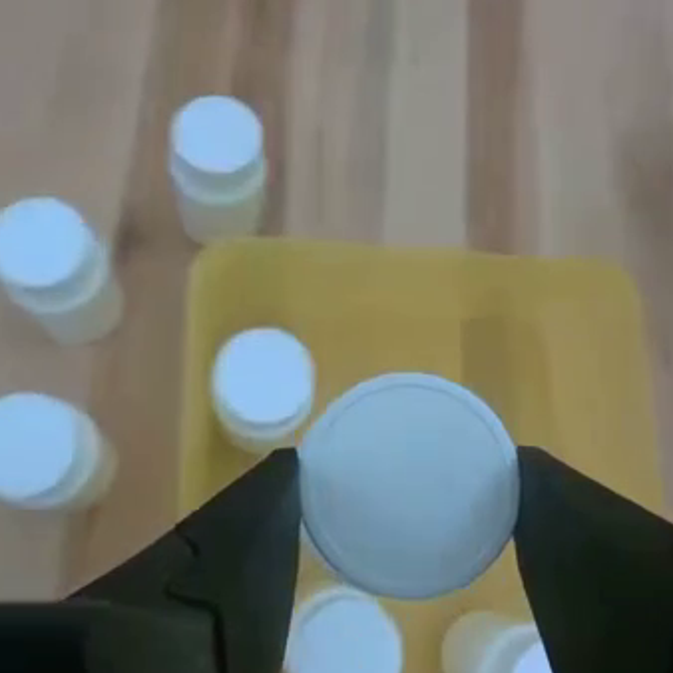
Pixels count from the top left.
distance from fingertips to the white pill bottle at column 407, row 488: 0.3 inches
